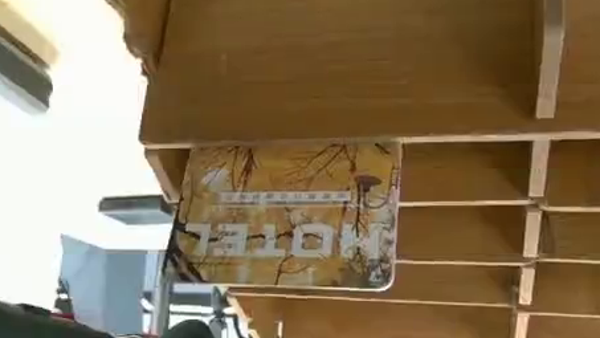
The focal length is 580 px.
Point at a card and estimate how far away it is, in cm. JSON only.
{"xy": [292, 216], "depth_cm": 13.2}
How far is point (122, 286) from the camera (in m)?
1.644
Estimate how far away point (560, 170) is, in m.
0.143
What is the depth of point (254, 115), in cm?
14.3
